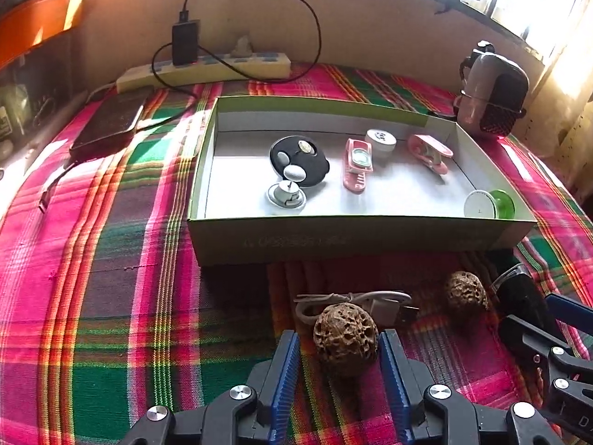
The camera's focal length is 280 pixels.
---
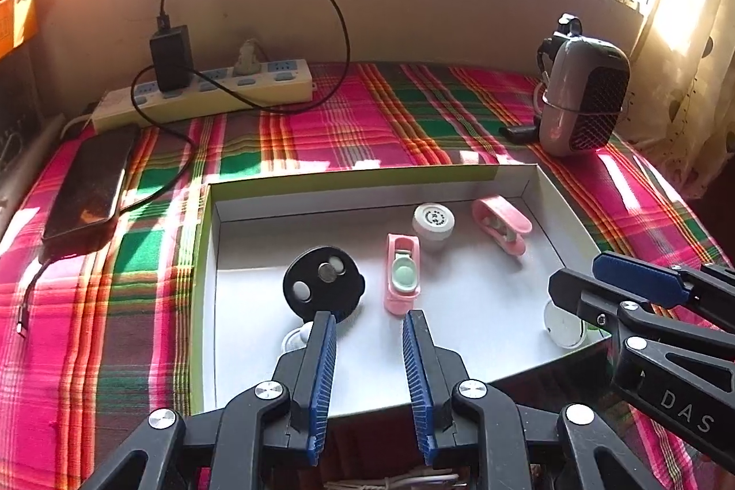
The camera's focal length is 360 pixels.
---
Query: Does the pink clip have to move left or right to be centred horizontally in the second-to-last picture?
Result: left
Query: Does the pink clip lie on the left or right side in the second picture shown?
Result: right
